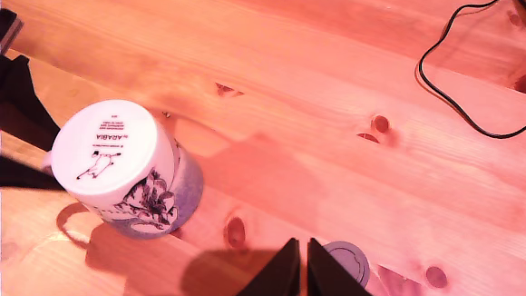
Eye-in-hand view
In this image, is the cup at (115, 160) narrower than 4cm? Nope.
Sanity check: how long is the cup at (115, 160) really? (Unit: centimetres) Roughly 10.9cm.
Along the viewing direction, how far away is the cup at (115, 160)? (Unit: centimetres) Roughly 26.7cm.
